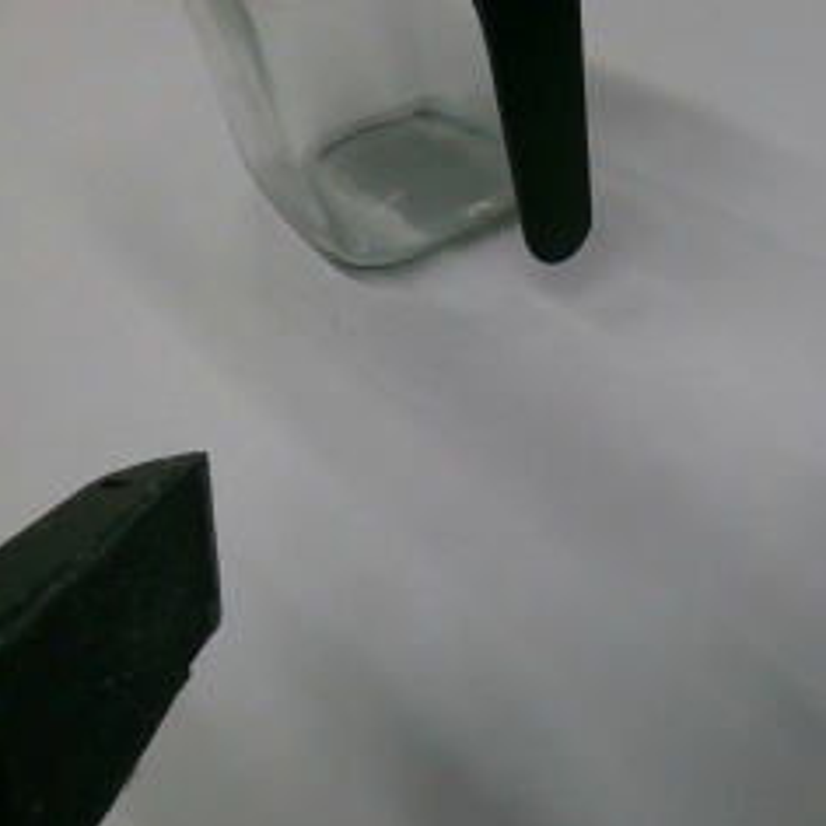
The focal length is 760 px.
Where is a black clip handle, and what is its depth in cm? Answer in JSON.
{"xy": [540, 120], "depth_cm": 13.7}
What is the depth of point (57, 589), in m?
0.063
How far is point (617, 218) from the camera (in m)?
0.193
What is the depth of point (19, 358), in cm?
17.4
